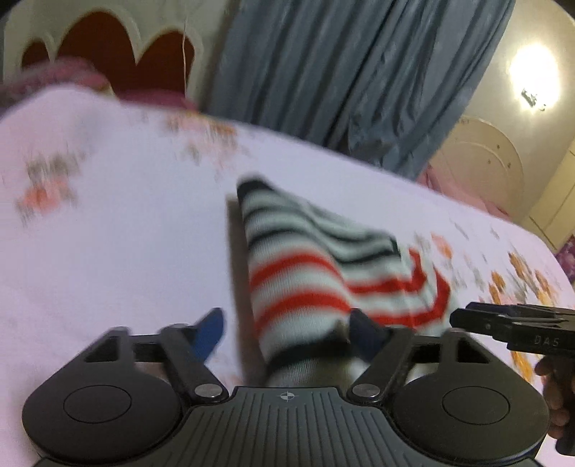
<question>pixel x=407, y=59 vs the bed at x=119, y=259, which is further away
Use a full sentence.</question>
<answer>Between pixel x=407, y=59 and the bed at x=119, y=259, the one lying at greater depth is pixel x=407, y=59.</answer>
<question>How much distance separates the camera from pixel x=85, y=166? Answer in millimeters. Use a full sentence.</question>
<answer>Along the camera's viewing axis, pixel x=85, y=166 is 251 mm out.</answer>
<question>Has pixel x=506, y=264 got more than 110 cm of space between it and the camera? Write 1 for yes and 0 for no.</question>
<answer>0</answer>
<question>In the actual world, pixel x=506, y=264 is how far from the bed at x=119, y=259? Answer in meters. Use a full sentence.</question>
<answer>The direct distance between pixel x=506, y=264 and the bed at x=119, y=259 works out to 0.773 m.</answer>
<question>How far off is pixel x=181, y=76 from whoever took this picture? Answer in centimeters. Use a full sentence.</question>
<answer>The range from the camera to pixel x=181, y=76 is 112.2 cm.</answer>
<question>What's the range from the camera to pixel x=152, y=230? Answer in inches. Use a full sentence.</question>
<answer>Pixel x=152, y=230 lies at roughly 9.3 in from the camera.</answer>
